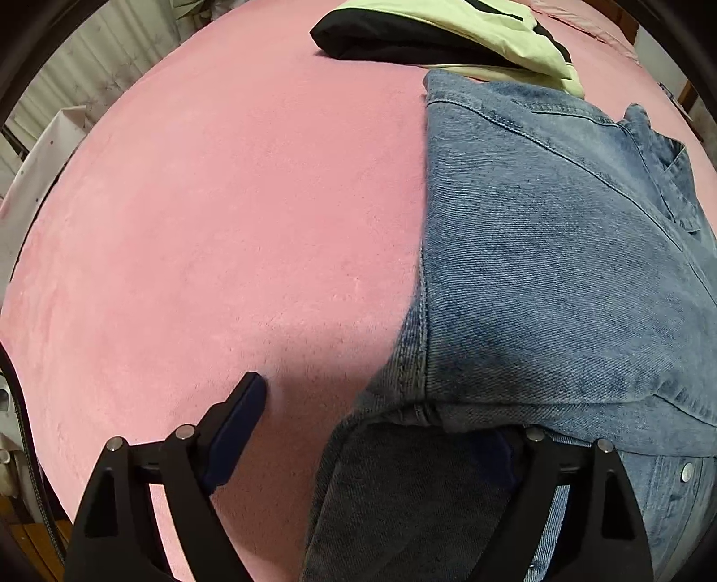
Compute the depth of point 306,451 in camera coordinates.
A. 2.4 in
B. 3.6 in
B
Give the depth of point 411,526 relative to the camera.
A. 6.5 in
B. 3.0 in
B
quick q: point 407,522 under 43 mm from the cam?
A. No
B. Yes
A
